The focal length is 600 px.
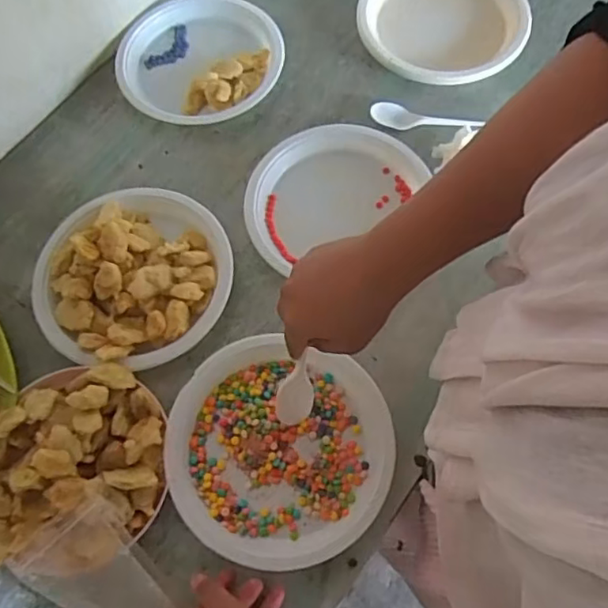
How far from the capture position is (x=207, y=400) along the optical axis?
1.921 feet

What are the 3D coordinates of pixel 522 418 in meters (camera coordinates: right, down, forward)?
(0.085, 0.044, 0.239)

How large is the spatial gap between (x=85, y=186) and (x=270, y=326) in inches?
11.06

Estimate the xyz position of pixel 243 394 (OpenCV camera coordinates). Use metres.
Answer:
(-0.060, 0.088, 0.587)

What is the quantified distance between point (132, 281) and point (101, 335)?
62 mm

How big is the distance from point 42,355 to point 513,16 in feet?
2.253

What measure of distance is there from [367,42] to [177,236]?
13.65 inches

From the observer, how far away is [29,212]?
68.0cm

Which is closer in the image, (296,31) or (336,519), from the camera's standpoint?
(336,519)

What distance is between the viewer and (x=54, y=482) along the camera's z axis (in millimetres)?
518

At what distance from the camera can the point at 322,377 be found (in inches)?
23.26

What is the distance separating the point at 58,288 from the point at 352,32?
480 mm

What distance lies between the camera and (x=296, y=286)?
467 millimetres

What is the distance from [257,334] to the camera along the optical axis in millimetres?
613

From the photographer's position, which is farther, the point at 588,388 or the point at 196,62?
the point at 196,62

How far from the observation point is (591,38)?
1.134 feet

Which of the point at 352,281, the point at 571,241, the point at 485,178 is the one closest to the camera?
the point at 571,241

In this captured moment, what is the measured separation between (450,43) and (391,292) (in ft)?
1.635

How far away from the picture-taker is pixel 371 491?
21.81 inches

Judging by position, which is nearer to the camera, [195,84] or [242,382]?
[242,382]

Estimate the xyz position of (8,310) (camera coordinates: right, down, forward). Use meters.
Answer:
(-0.319, 0.006, 0.638)

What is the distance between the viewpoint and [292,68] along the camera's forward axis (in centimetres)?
73.8

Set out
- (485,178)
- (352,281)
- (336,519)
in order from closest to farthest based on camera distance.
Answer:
(485,178), (352,281), (336,519)
